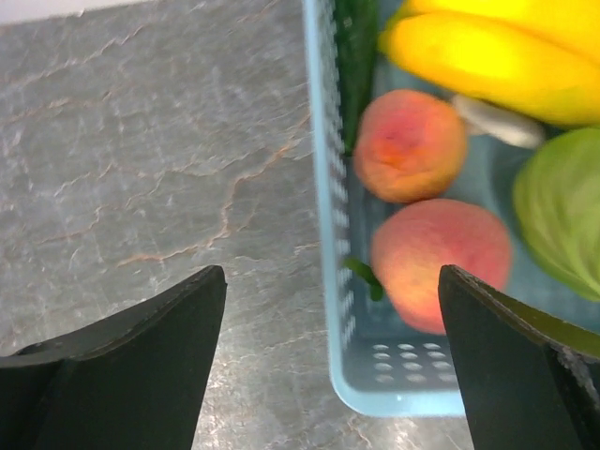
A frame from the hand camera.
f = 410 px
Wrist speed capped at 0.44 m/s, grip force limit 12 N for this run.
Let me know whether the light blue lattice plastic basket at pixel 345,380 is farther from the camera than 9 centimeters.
Yes
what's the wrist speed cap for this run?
0.44 m/s
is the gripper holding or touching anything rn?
It doesn't look like it's holding anything; the jaws are open with nothing gripped between them.
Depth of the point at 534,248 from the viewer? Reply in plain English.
I'd estimate 19.6 centimeters.
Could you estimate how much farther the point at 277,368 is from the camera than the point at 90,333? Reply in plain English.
The gap is 17.8 centimeters.
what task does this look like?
Picking or placing produce
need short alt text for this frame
Open gripper above a basket of produce
